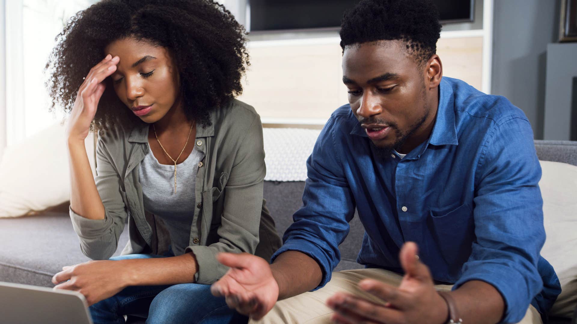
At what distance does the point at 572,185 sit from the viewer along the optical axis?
1255 mm

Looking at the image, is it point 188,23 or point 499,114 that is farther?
point 188,23

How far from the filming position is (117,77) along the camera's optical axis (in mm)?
1148

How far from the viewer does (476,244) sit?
88cm

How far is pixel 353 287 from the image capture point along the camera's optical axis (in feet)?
3.48

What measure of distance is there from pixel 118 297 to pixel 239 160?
0.43 m

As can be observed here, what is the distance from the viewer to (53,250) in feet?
5.32

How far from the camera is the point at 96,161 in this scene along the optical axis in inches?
53.0

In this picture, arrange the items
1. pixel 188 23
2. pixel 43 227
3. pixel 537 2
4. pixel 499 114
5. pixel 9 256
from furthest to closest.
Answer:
1. pixel 537 2
2. pixel 43 227
3. pixel 9 256
4. pixel 188 23
5. pixel 499 114

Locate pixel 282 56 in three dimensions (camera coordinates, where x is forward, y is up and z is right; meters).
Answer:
(2.85, 0.62, -0.04)

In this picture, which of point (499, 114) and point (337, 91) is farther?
point (337, 91)

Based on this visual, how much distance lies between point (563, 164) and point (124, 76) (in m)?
1.17

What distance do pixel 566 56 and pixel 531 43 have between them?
0.30 m

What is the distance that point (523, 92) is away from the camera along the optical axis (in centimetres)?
277

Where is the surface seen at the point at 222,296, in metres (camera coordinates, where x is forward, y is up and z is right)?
(0.98, -0.27, -0.13)

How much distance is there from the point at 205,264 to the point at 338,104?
72.9 inches

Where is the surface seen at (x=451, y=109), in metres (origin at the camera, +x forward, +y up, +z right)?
(1.04, 0.11, 0.35)

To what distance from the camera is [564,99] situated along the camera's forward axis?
2484 millimetres

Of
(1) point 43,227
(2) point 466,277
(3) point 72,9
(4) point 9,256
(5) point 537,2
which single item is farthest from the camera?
(3) point 72,9

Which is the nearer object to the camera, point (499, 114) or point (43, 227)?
point (499, 114)

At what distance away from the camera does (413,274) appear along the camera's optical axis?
0.64m

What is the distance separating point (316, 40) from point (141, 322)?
1.98 meters

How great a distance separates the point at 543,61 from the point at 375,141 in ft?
7.24
